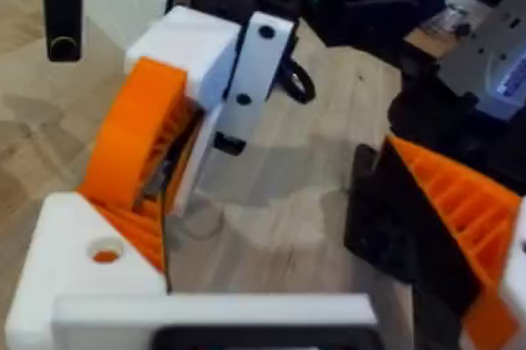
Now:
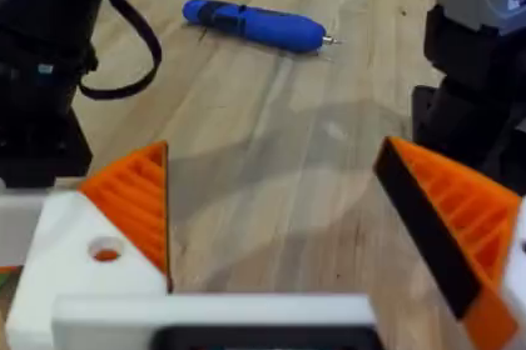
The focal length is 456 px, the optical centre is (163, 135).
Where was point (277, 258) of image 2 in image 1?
[215, 261]
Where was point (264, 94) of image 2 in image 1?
hidden
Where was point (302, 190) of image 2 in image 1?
[248, 205]
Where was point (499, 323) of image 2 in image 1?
on the gripper
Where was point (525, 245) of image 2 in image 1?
on the gripper
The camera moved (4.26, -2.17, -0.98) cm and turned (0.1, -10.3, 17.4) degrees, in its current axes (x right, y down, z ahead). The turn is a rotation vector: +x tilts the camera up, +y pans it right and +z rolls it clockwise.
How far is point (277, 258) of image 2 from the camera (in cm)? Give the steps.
Same point in image 1: (215, 261)
Lens distortion: small
Corrected for the turn = (215, 261) rotated by (-0.1, 10.3, -17.4) degrees = (337, 233)
Shift in x = 337 - 277 = 60 px
Pixels from centre = 337 - 163 = 174 px
Depth = (focal length × move right - pixels from centre × move ahead) / shift = (456 × 4.26 - 174 × (-0.98)) / 60 = (1942.56 - (-170.52)) / 60 = 2113.08 / 60 = 35.2 cm
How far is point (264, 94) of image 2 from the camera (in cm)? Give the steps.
Same point in image 1: hidden, so can't triangulate
Depth ≈ 53.2 cm
